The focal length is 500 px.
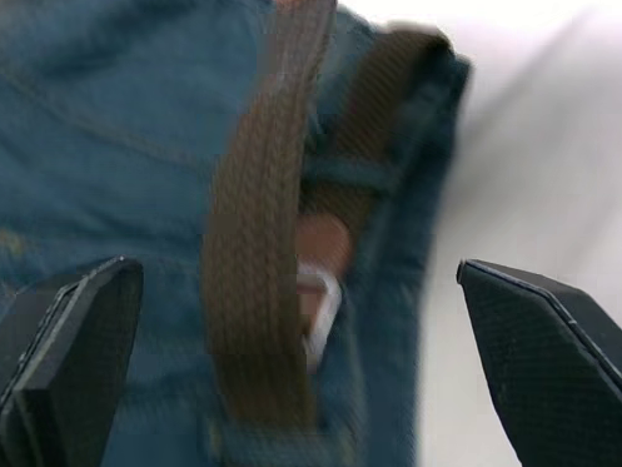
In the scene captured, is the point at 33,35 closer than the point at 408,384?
No

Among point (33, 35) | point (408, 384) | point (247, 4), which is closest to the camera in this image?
point (408, 384)

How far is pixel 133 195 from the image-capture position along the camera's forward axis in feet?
0.819

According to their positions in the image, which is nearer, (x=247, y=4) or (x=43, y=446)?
(x=43, y=446)

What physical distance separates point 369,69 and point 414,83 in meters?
0.027

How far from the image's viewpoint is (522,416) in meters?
0.082

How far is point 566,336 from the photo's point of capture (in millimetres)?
71

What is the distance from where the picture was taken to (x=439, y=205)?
0.932ft

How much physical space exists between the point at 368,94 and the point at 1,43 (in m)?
0.217

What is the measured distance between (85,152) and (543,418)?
0.255 meters

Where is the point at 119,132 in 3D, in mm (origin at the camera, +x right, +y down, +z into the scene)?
(-109, -58, 275)

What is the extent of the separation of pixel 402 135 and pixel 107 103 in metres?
0.170

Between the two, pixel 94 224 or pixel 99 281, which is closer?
pixel 99 281

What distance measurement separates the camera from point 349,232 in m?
0.229

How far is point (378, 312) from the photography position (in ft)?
0.737

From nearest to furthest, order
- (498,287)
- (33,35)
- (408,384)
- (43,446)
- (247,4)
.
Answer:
(43,446) < (498,287) < (408,384) < (33,35) < (247,4)

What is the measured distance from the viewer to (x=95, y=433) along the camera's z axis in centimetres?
7.0

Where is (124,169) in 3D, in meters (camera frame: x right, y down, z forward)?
(-0.101, -0.035, 0.260)

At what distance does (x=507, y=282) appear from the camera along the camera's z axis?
87mm

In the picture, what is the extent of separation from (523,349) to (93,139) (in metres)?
0.253

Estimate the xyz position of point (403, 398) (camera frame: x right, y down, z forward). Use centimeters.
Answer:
(3.8, 6.9, 20.6)

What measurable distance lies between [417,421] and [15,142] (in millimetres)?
243

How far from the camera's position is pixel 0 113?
0.255 meters
